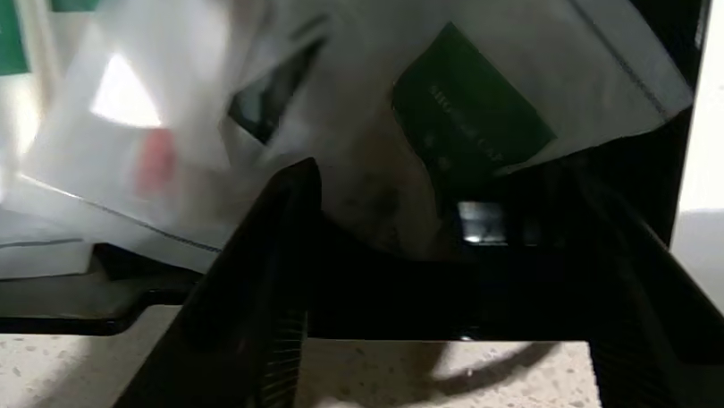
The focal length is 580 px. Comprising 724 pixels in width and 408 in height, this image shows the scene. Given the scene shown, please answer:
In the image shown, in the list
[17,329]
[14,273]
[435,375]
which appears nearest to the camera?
[17,329]

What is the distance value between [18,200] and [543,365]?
0.544ft

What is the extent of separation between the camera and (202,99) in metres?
0.139

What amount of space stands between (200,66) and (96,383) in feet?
0.441

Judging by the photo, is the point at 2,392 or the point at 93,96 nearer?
the point at 93,96

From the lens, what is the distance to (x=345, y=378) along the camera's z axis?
0.204m

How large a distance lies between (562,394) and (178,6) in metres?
0.169

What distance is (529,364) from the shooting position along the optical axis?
0.639 ft

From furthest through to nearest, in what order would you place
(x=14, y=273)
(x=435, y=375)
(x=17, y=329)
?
(x=435, y=375)
(x=14, y=273)
(x=17, y=329)

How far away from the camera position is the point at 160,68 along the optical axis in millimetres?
141

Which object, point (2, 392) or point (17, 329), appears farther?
point (2, 392)

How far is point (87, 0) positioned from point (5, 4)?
1.8 centimetres

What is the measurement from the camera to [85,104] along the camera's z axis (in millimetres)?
146

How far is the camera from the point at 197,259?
0.155 meters

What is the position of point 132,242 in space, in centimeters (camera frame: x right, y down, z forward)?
(-6.0, 1.0, 15.8)

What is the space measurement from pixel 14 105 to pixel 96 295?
0.167 ft

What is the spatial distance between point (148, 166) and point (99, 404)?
0.374 ft

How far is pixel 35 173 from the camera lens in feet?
0.505

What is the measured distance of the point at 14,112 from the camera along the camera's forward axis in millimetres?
148

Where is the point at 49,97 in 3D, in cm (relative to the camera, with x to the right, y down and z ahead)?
(-7.8, -2.7, 15.0)

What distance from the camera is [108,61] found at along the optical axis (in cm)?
14.2

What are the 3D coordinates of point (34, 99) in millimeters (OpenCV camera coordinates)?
(-81, -26, 148)
